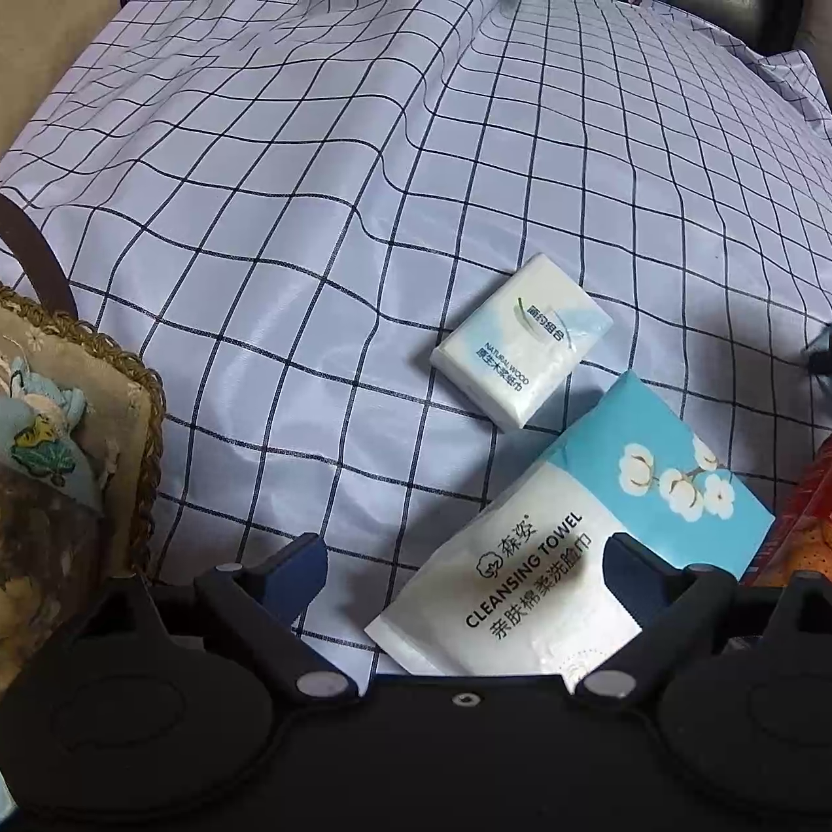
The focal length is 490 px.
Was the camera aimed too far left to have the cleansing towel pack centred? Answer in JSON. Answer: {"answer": "yes"}
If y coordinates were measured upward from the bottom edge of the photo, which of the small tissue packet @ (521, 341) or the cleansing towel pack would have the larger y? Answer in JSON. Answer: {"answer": "the small tissue packet"}
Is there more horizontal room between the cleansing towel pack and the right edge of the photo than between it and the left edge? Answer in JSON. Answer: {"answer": "no"}
